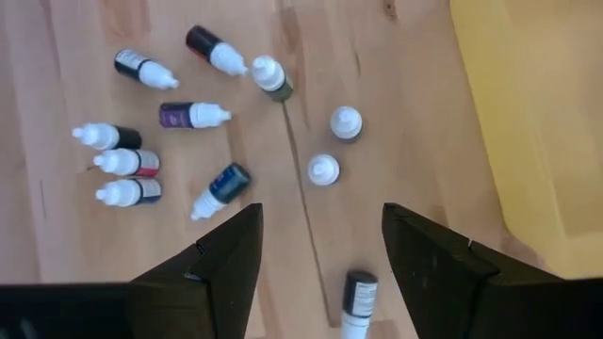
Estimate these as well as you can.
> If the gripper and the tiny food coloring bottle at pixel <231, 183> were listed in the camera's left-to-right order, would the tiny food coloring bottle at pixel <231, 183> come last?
no
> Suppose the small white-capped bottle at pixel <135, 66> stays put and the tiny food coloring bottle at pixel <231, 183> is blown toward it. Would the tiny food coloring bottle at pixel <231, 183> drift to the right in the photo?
no
